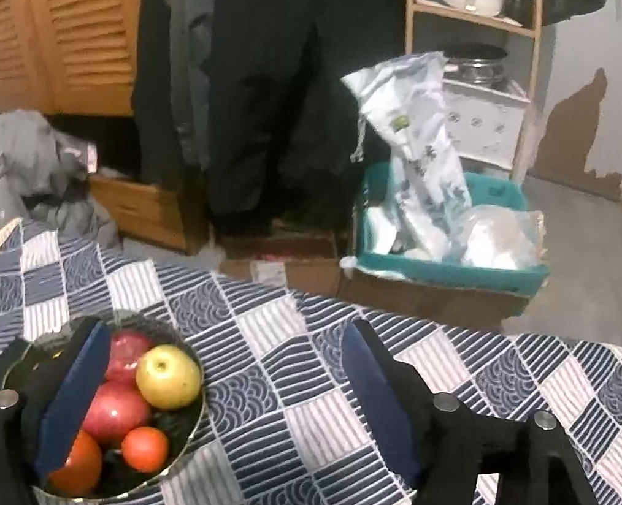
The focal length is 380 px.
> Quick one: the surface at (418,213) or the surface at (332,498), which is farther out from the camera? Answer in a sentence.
The surface at (418,213) is the more distant one.
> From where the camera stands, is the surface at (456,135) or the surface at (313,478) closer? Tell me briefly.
The surface at (313,478).
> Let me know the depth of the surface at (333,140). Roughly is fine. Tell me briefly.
Depth: 667mm.
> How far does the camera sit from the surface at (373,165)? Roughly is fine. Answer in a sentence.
It's 732mm away.
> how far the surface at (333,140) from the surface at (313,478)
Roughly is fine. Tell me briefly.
Looks like 543mm.
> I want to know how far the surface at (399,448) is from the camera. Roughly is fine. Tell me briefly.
Approximately 78mm.
